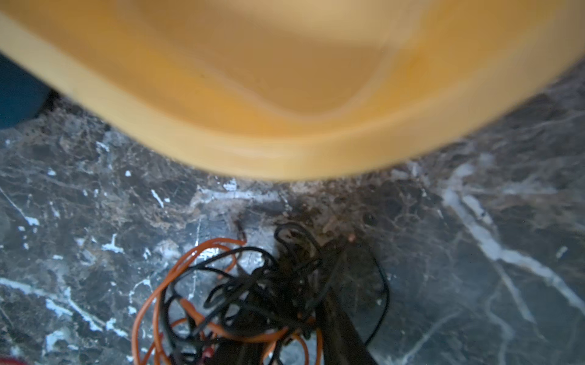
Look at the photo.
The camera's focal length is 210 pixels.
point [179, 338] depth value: 7.5cm
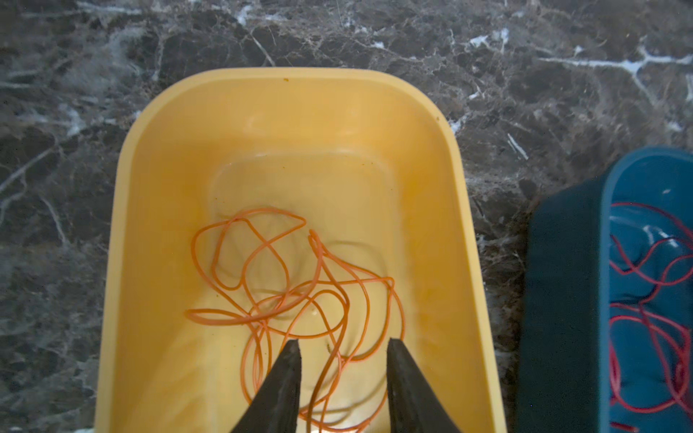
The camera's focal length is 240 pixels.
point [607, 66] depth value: 23.6cm
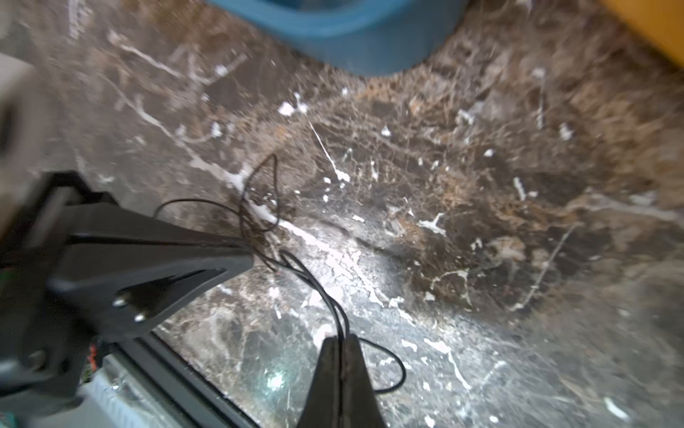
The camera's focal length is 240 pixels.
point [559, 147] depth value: 10.4cm
